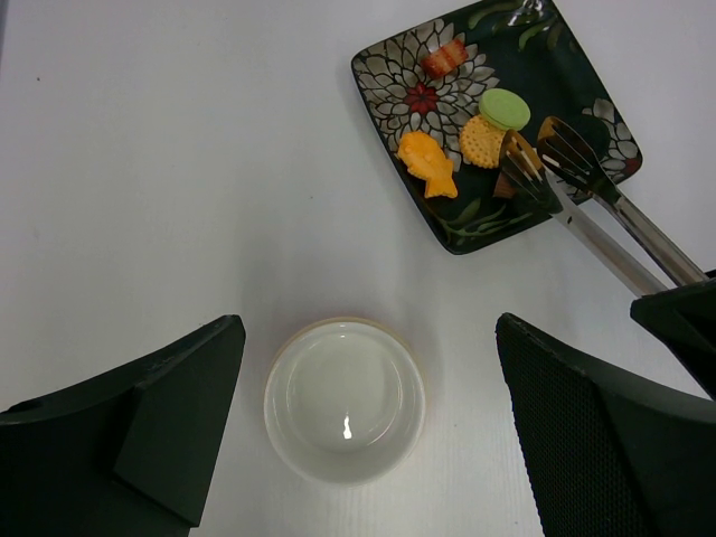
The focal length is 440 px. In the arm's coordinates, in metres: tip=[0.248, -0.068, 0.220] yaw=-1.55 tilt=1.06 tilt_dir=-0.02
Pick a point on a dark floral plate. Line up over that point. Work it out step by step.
Dark floral plate: at (523, 49)
Where the gripper would land: (354, 340)
Gap right in the image ~ 0.149 m
Gap up in the image ~ 0.254 m
Image right, in the arm's axes = (cos(yaw), sin(yaw)) = (cos(-1.55), sin(-1.55)) = (0.021, -1.000)
Image up, in the arm's axes = (-sin(yaw), cos(yaw)) = (1.000, 0.021)
Move = gap right * image right + gap up * image up = 0.149 * (0.021, -1.000) + 0.254 * (1.000, 0.021) = (0.257, -0.144) m
Goal = tip + move = (0.248, -0.068) + (0.257, -0.144) = (0.505, -0.212) m
Distance to move = sqrt(0.257**2 + (-0.144)**2) = 0.295 m
Already lined up (within 0.02 m)? 0.295 >= 0.02, so no
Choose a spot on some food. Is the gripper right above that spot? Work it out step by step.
Food: at (421, 153)
Where the gripper would land: (354, 340)
Gap right in the image ~ 0.052 m
Gap up in the image ~ 0.144 m
Image right, in the arm's axes = (cos(yaw), sin(yaw)) = (cos(-1.55), sin(-1.55)) = (0.021, -1.000)
Image up, in the arm's axes = (-sin(yaw), cos(yaw)) = (1.000, 0.021)
Move = gap right * image right + gap up * image up = 0.052 * (0.021, -1.000) + 0.144 * (1.000, 0.021) = (0.145, -0.049) m
Goal = tip + move = (0.248, -0.068) + (0.145, -0.049) = (0.393, -0.117) m
Distance to move = sqrt(0.145**2 + (-0.049)**2) = 0.153 m
Lined up (within 0.02 m)? 0.153 >= 0.02, so no
